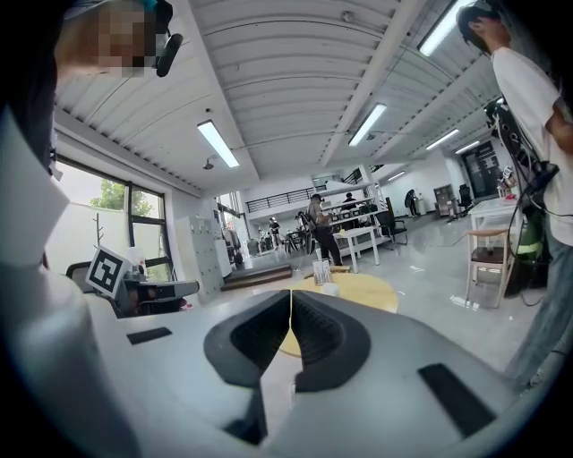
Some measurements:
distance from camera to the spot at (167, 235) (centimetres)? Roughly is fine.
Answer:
242 centimetres
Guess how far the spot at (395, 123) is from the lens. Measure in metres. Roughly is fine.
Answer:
2.26 metres
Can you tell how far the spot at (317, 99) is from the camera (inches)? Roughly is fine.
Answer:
64 inches
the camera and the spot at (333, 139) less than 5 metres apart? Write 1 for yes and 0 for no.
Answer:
1
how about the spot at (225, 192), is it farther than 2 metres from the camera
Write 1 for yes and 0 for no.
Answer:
1
